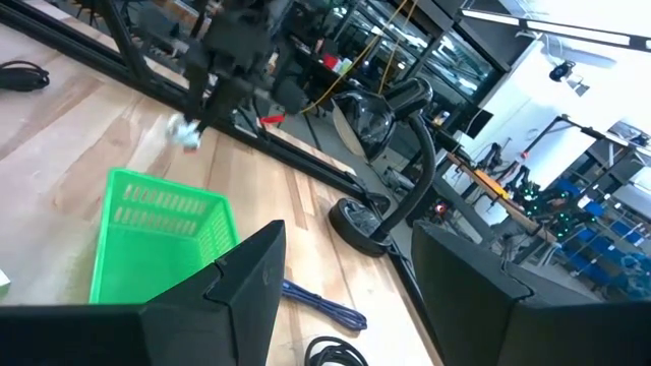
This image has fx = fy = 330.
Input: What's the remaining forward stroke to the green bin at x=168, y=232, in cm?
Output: In the pointing direction, the distance still to close between the jaws and the green bin at x=168, y=232 is 20.1 centimetres.
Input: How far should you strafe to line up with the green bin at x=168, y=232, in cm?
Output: The side offset from the fingertips to the green bin at x=168, y=232 works out to 17.0 centimetres left.
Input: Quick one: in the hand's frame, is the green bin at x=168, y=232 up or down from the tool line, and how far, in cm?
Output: In the tool frame, the vertical correction needed to align with the green bin at x=168, y=232 is 11.2 centimetres down.
